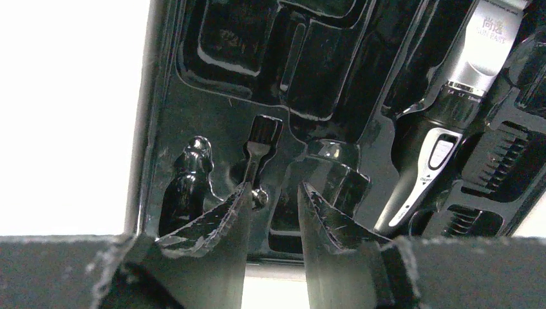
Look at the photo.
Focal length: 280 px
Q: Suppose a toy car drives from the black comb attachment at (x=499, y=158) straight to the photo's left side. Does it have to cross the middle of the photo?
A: yes
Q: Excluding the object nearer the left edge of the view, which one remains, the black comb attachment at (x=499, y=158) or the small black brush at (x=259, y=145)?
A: the black comb attachment
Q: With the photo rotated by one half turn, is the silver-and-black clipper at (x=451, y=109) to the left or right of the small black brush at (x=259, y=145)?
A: left
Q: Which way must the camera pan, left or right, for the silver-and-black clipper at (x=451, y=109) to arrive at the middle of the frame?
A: right
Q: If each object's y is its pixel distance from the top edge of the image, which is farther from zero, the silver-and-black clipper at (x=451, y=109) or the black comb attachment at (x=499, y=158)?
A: the black comb attachment
